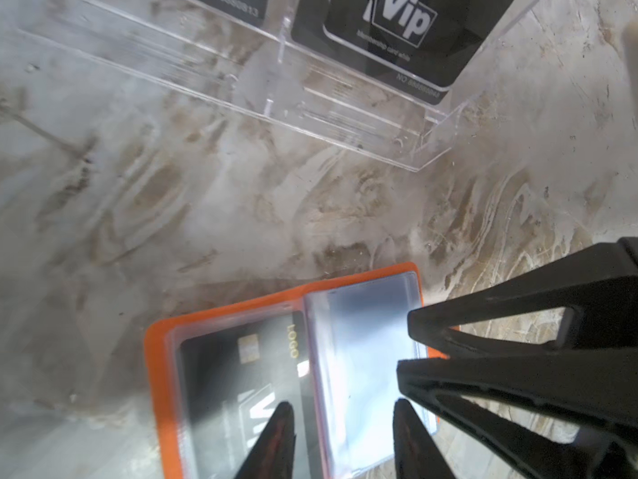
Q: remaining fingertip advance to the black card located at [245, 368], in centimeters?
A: Approx. 3.8 centimeters
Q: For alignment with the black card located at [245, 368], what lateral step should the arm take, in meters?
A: 0.043 meters to the left
